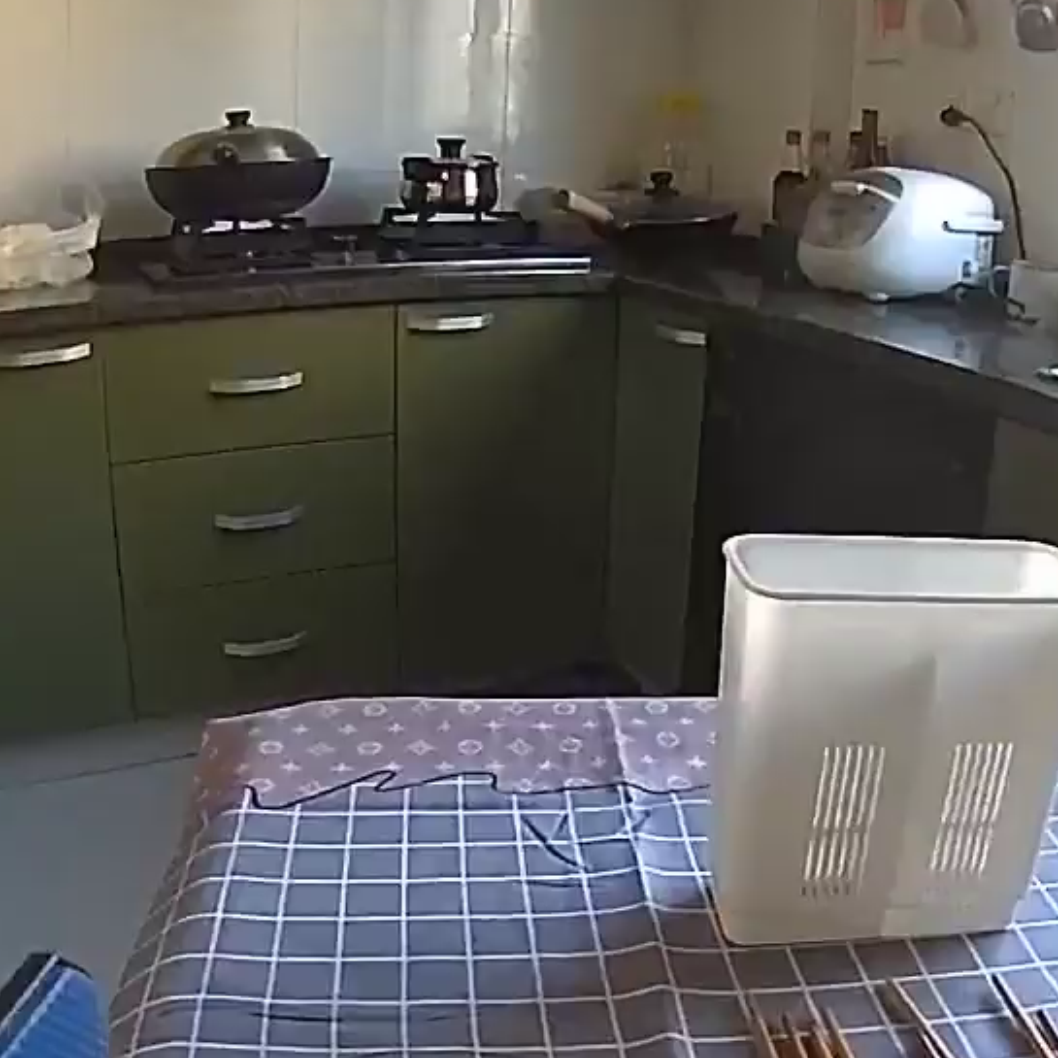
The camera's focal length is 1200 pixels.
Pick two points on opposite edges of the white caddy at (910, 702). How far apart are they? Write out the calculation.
Real size ≈ 16.7 cm
Edge pixels: (900, 941), (918, 538)
Size in the image = sqrt((918 - 900)^2 + (941 - 538)^2) = 403 px
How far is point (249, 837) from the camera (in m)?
0.53
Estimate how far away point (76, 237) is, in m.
1.77
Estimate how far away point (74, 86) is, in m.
1.88
